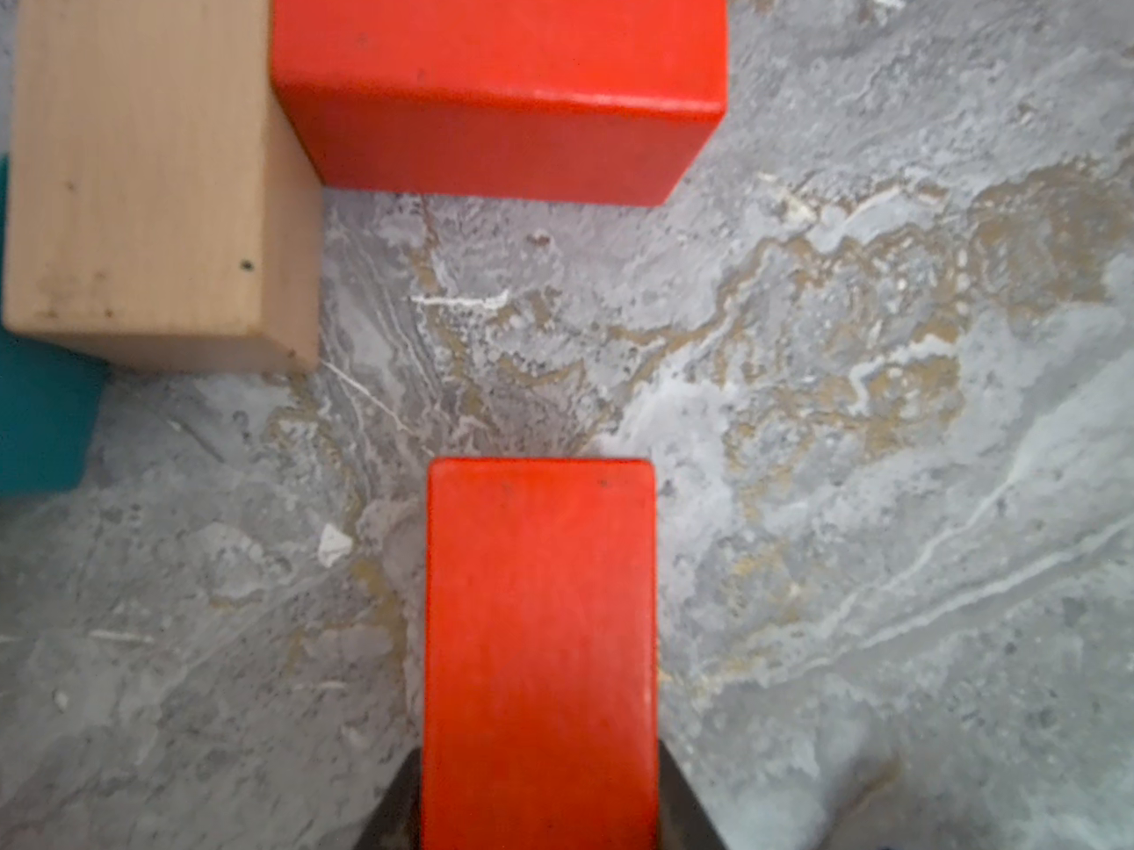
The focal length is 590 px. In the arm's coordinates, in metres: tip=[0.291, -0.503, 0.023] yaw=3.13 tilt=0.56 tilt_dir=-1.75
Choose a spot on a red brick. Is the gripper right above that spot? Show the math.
Red brick: pixel (539, 610)
Spot straight below the gripper: (536, 762)
Offset right in the image ≈ -0.002 m
Offset up in the image ≈ 0.026 m
Image right, in the arm's axes = (cos(yaw), sin(yaw)) = (cos(3.13), sin(3.13)) = (-1.000, 0.012)
Image up, in the arm's axes = (-sin(yaw), cos(yaw)) = (-0.012, -1.000)
Move = offset right × image right + offset up × image up = -0.002 × (-1.000, 0.012) + 0.026 × (-0.012, -1.000) = (0.002, -0.026) m
Goal = tip + move = (0.291, -0.503) + (0.002, -0.026) = (0.293, -0.529) m
Distance to move = √(0.002² + (-0.026)²) = 0.026 m
Lined up (within 0.02 m)? 0.026 ≥ 0.02, so no
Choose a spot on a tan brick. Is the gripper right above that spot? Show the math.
Tan brick: pixel (144, 128)
Spot straight below the gripper: (536, 762)
Offset right in the image ≈ -0.050 m
Offset up in the image ≈ 0.081 m
Image right, in the arm's axes = (cos(yaw), sin(yaw)) = (cos(3.13), sin(3.13)) = (-1.000, 0.012)
Image up, in the arm's axes = (-sin(yaw), cos(yaw)) = (-0.012, -1.000)
Move = offset right × image right + offset up × image up = -0.050 × (-1.000, 0.012) + 0.081 × (-0.012, -1.000) = (0.049, -0.082) m
Goal = tip + move = (0.291, -0.503) + (0.049, -0.082) = (0.340, -0.585) m
Distance to move = √(0.049² + (-0.082)²) = 0.096 m
Lined up (within 0.02 m)? 0.096 ≥ 0.02, so no
